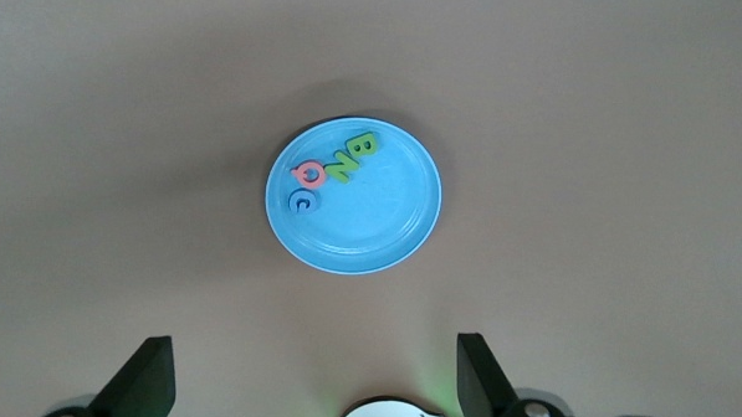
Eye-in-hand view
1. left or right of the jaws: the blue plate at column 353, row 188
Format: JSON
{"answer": "right"}
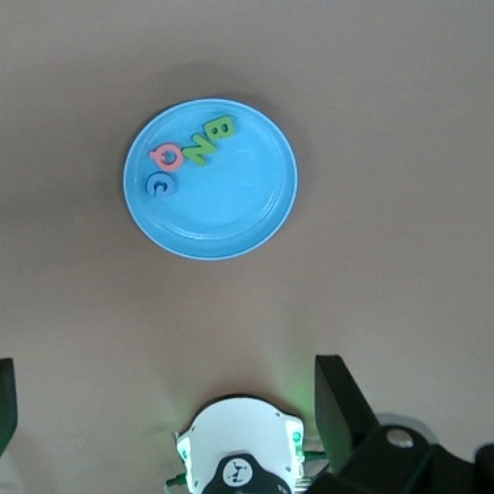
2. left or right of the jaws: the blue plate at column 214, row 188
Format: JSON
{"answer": "right"}
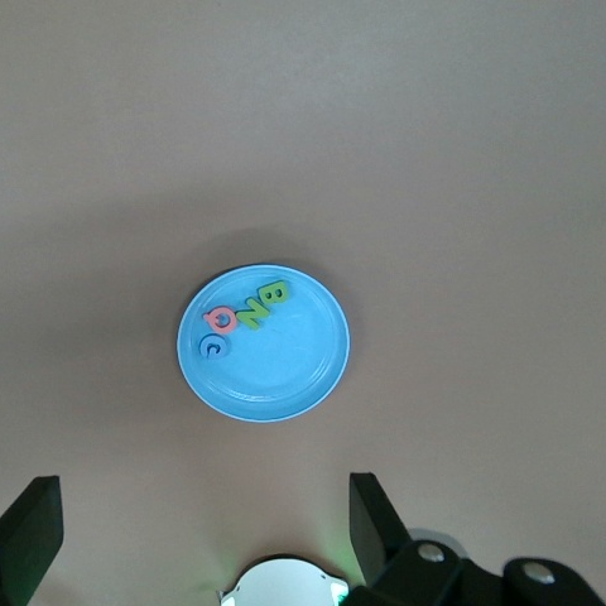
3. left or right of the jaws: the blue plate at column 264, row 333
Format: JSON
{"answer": "right"}
